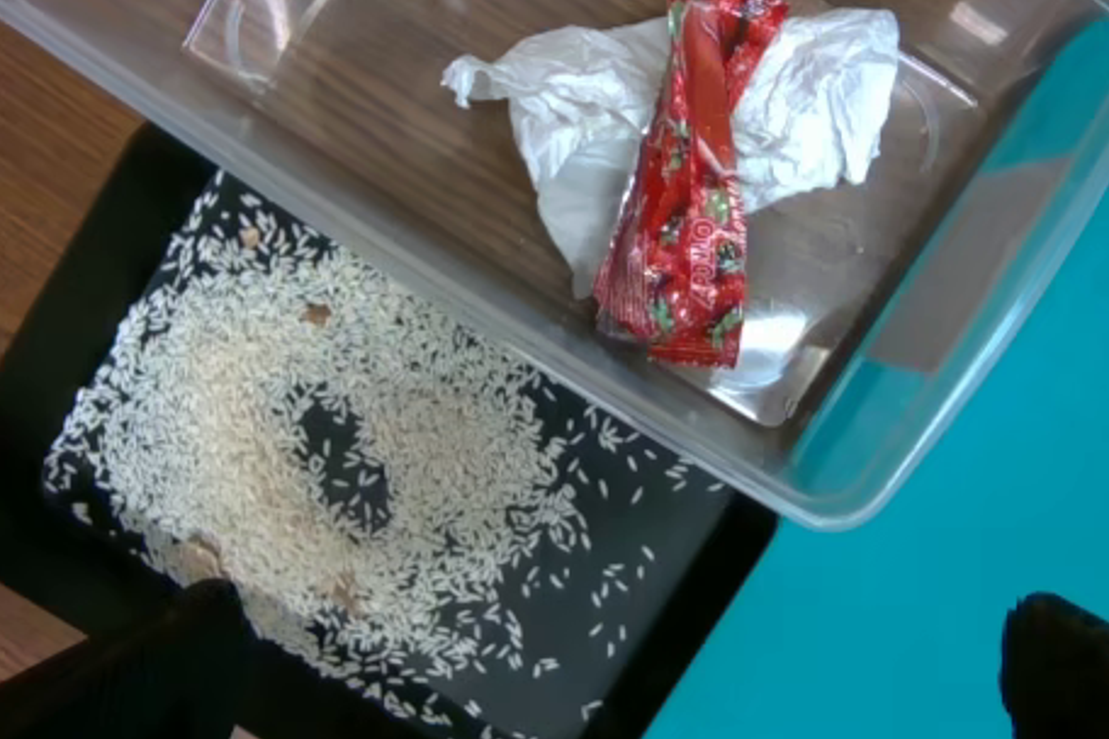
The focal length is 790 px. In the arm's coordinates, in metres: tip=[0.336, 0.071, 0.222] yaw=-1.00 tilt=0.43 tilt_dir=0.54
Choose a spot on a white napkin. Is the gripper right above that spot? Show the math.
White napkin: pixel (575, 79)
Spot straight below the gripper: (619, 415)
Gap right in the image ≈ -0.017 m
Gap up in the image ≈ 0.116 m
Image right, in the arm's axes = (cos(yaw), sin(yaw)) = (cos(-1.00), sin(-1.00)) = (0.540, -0.841)
Image up, in the arm's axes = (-sin(yaw), cos(yaw)) = (0.841, 0.540)
Move = gap right * image right + gap up * image up = -0.017 * (0.540, -0.841) + 0.116 * (0.841, 0.540) = (0.088, 0.077) m
New position = tip + move = (0.336, 0.071) + (0.088, 0.077) = (0.424, 0.148) m
Distance to move = sqrt(0.088^2 + 0.077^2) = 0.117 m
Lined up (within 0.02 m)? 0.117 >= 0.02, so no
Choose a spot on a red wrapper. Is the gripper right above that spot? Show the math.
Red wrapper: pixel (672, 271)
Spot straight below the gripper: (619, 415)
Gap right in the image ≈ 0.017 m
Gap up in the image ≈ 0.054 m
Image right, in the arm's axes = (cos(yaw), sin(yaw)) = (cos(-1.00), sin(-1.00)) = (0.540, -0.841)
Image up, in the arm's axes = (-sin(yaw), cos(yaw)) = (0.841, 0.540)
Move = gap right * image right + gap up * image up = 0.017 * (0.540, -0.841) + 0.054 * (0.841, 0.540) = (0.055, 0.015) m
New position = tip + move = (0.336, 0.071) + (0.055, 0.015) = (0.391, 0.086) m
Distance to move = sqrt(0.055^2 + 0.015^2) = 0.057 m
Lined up (within 0.02 m)? 0.057 >= 0.02, so no
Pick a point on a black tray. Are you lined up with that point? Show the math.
Black tray: pixel (69, 572)
Spot straight below the gripper: (619, 415)
Gap right in the image ≈ -0.217 m
Gap up in the image ≈ -0.065 m
Image right, in the arm's axes = (cos(yaw), sin(yaw)) = (cos(-1.00), sin(-1.00)) = (0.540, -0.841)
Image up, in the arm's axes = (-sin(yaw), cos(yaw)) = (0.841, 0.540)
Move = gap right * image right + gap up * image up = -0.217 * (0.540, -0.841) + (-0.065) * (0.841, 0.540) = (-0.172, 0.147) m
New position = tip + move = (0.336, 0.071) + (-0.172, 0.147) = (0.164, 0.218) m
Distance to move = sqrt((-0.172)^2 + 0.147^2) = 0.226 m
Lined up (within 0.02 m)? 0.226 >= 0.02, so no
